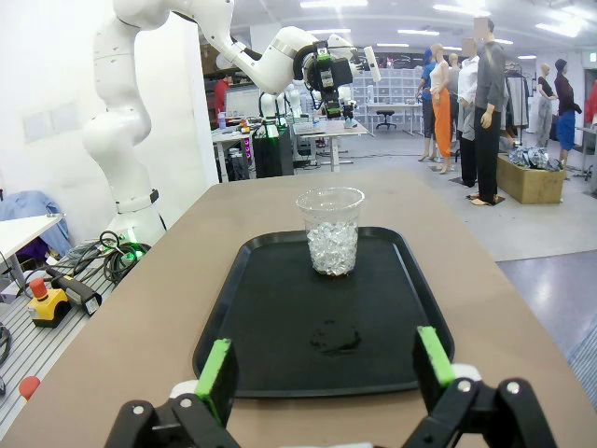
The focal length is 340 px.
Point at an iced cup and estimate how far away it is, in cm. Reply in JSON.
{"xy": [329, 229], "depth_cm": 40.9}
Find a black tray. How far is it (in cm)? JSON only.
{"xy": [252, 308], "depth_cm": 40.3}
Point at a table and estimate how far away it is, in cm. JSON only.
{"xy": [169, 308], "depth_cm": 42.2}
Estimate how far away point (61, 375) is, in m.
0.306
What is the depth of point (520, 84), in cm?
317.5
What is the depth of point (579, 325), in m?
1.279
